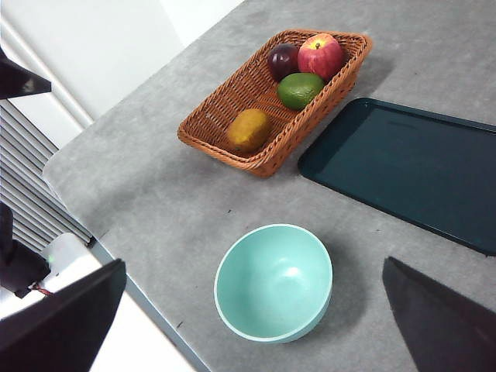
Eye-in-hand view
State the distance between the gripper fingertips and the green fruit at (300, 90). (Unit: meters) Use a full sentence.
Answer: The green fruit at (300, 90) sits 0.43 m from the gripper's fingertips.
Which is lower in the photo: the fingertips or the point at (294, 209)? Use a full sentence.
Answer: In the photo, the fingertips appear lower than the point at (294, 209).
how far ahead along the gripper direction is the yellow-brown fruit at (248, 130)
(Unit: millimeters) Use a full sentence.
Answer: Looking down the gripper's axis, the fingertips are behind the yellow-brown fruit at (248, 130) by 394 mm.
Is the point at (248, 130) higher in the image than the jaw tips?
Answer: Yes.
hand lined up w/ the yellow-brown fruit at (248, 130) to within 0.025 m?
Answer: no
